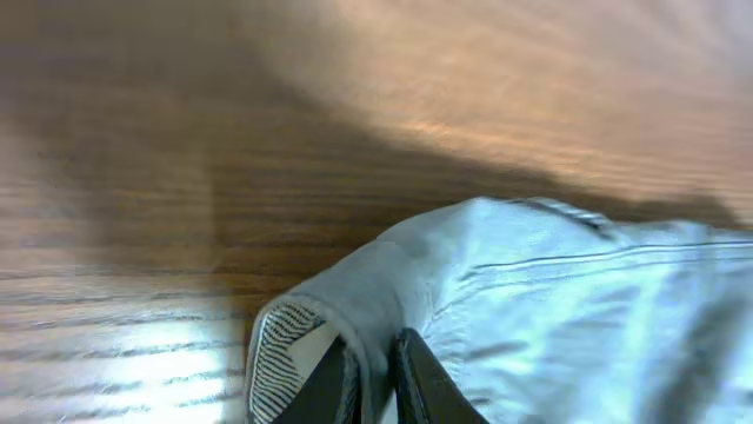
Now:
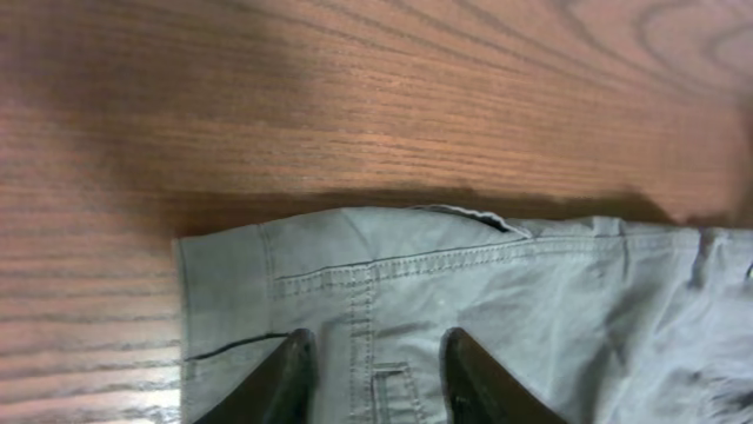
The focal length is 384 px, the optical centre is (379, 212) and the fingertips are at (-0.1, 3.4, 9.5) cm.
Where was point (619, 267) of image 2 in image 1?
[706, 281]
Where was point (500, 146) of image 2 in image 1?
[562, 140]
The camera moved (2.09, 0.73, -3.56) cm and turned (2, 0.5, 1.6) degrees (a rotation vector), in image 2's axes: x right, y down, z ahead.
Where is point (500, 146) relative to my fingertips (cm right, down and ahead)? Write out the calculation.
Same point in image 1: (562, 140)
Lens distortion: small
Without the rotation = (562, 140) rotated by (-2, -0.5, -1.6) degrees = (555, 149)
Parallax in x = 555 - 500 = 55 px
Pixels from centre = 555 - 379 = 176 px
Depth = (focal length · move right - pixels from centre · move ahead) / parallax = (384 · 2.09 - 176 · (-3.56)) / 55 = (802.56 - (-626.56)) / 55 = 1429.12 / 55 = 26.0 cm
Right of the camera = (x - centre x) · depth / focal length = (500 - 379) · 26.0 / 384 = 8.2 cm
Down from the camera = (y - centre y) · depth / focal length = (146 - 212) · 26.0 / 384 = -4.5 cm
From the fingertips = (right, down, depth) - fingertips = (8.2, -4.5, 26.0) - (-0.1, 3.4, 9.5) = (8.3, -7.9, 16.5) cm
Between the fingers? no
